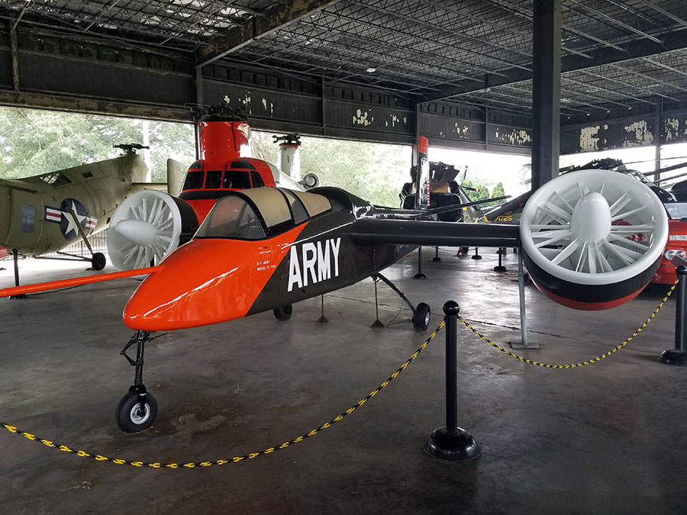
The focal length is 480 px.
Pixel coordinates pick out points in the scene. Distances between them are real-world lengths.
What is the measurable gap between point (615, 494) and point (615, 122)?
28474 millimetres

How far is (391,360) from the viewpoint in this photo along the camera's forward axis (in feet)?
17.8

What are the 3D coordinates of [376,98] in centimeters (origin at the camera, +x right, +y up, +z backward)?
(148, 708, -2144)

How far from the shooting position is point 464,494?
288cm

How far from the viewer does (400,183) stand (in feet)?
114

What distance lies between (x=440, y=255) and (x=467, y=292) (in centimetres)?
756

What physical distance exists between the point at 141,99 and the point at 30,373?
39.4ft

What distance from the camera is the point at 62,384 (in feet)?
15.9

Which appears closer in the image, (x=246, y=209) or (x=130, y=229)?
(x=246, y=209)

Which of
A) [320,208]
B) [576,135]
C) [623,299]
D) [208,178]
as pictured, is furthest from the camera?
[576,135]

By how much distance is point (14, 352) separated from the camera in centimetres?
603

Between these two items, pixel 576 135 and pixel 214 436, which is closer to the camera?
pixel 214 436

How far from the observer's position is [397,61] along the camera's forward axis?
17.8 m

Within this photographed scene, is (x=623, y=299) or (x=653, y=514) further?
(x=623, y=299)

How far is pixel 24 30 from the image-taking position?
12.9 metres

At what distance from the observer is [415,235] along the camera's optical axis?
545cm

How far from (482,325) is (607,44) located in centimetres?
1355

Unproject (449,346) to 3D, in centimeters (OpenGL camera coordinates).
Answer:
(74, -62, -335)

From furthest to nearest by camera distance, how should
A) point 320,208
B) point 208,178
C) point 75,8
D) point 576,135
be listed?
1. point 576,135
2. point 75,8
3. point 208,178
4. point 320,208

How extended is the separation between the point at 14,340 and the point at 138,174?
825cm

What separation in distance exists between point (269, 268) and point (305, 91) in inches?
639

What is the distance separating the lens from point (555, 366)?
4484 millimetres

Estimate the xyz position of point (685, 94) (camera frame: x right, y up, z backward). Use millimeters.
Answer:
(17104, 8123, -24016)
